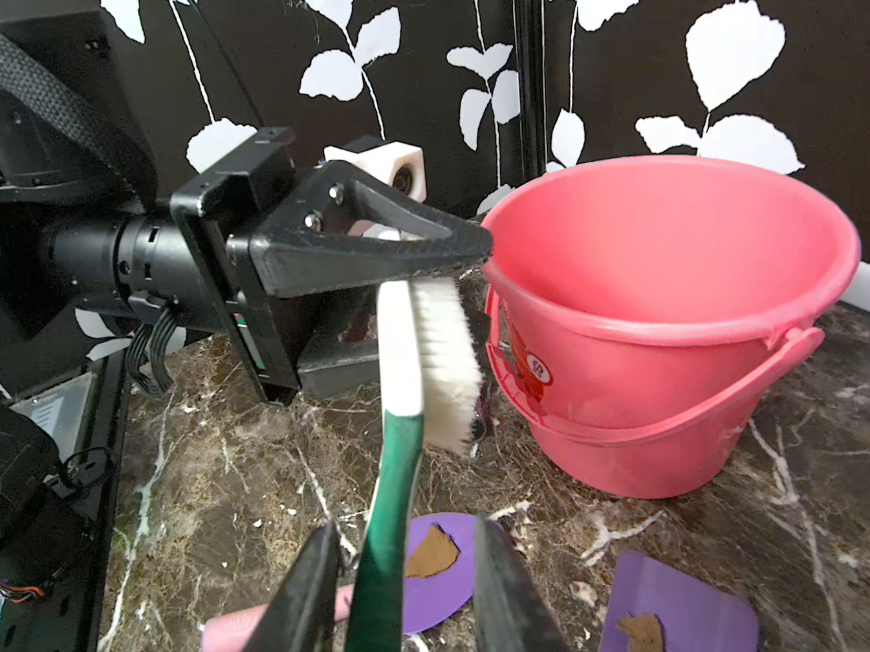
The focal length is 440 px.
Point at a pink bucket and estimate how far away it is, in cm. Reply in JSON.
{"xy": [669, 268], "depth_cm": 36.3}
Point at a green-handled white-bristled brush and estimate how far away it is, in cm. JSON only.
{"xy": [427, 362], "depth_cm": 12.7}
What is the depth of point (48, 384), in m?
0.613
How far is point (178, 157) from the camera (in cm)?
57.7
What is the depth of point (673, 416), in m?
0.251
